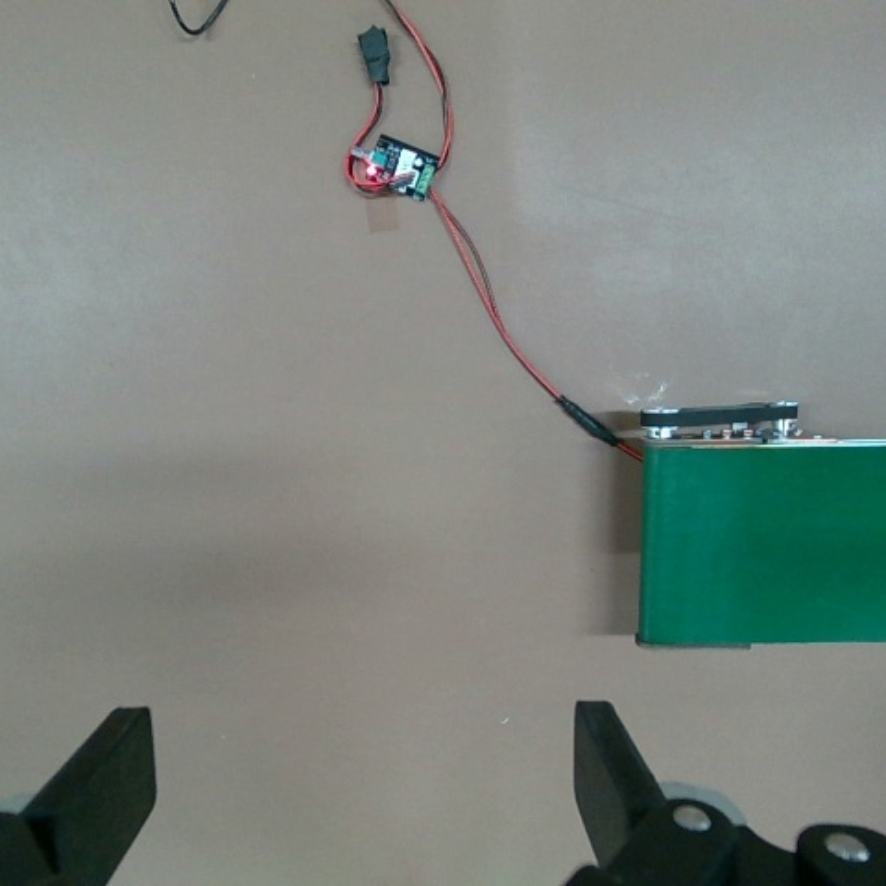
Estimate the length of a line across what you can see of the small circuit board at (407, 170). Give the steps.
Physical size ≈ 5.1 cm
Edge pixels: (369, 155), (432, 180)
Size in pixels = √((432 - 369)² + (180 - 155)²) = 68 px
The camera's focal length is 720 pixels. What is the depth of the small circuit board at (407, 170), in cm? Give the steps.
Distance from the camera = focal length · physical size / size in pixels = 720 · 5.1 / 68 = 54.0 cm
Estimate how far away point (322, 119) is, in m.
0.544
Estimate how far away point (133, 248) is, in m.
0.567
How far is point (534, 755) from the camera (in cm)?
62.5
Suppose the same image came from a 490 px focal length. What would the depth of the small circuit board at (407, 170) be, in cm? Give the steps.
Distance from the camera = focal length · physical size / size in pixels = 490 · 5.1 / 68 = 36.8 cm
